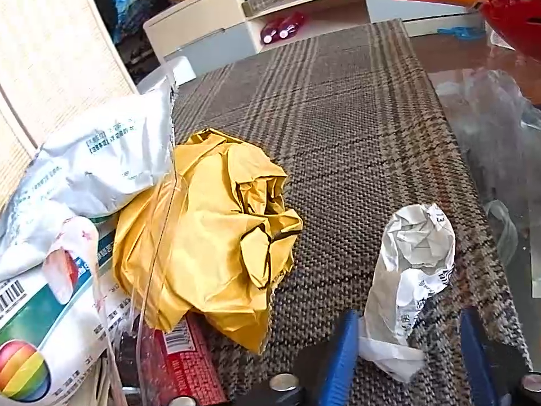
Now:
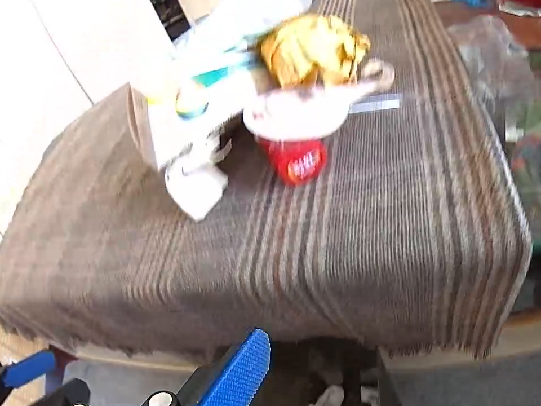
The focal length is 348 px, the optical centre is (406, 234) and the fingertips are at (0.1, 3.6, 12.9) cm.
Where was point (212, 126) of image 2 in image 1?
[65, 392]
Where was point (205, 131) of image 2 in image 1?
[62, 400]
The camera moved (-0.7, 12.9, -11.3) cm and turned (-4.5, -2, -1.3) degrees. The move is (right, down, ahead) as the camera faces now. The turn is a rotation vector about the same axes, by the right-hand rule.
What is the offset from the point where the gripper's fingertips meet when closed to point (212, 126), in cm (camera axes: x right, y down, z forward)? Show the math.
Same point in image 1: (65, 392)
Lens distortion: too large to triangulate
Depth ≈ 20.3 cm
Right of the camera ≈ -13.3 cm
Down from the camera ≈ -7.4 cm
Offset = (right, down, depth) - fingertips = (-13.3, -7.4, 20.3) - (0.1, 3.6, 12.9) = (-13.4, -11.0, 7.4) cm
Between the fingers? no
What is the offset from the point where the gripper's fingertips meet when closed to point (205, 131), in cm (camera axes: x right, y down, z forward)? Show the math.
Same point in image 1: (62, 400)
Lens distortion: too large to triangulate
Depth ≈ 20.0 cm
Right of the camera ≈ -13.6 cm
Down from the camera ≈ -6.9 cm
Offset = (right, down, depth) - fingertips = (-13.6, -6.9, 20.0) - (0.1, 3.6, 12.9) = (-13.7, -10.5, 7.1) cm
Between the fingers? no
